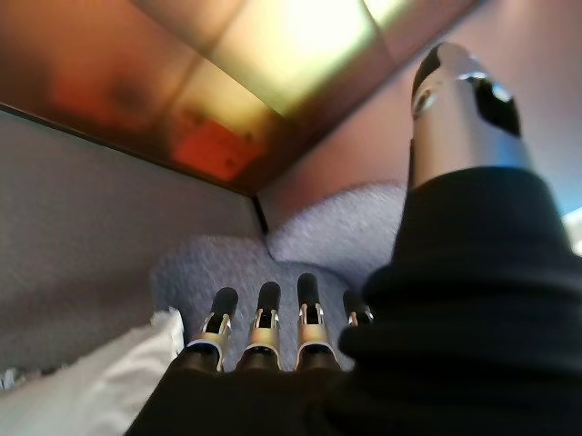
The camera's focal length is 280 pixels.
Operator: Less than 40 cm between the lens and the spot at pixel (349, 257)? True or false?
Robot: false
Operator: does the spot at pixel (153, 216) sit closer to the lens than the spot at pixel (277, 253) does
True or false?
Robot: false
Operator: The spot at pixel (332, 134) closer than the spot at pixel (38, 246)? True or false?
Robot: false
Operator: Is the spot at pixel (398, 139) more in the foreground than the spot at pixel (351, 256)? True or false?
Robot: false
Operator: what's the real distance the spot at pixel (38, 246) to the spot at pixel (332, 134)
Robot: 105.9 cm
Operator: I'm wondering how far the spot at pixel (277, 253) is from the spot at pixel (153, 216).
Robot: 53.5 cm
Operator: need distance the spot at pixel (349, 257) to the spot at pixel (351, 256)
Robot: 0.5 cm
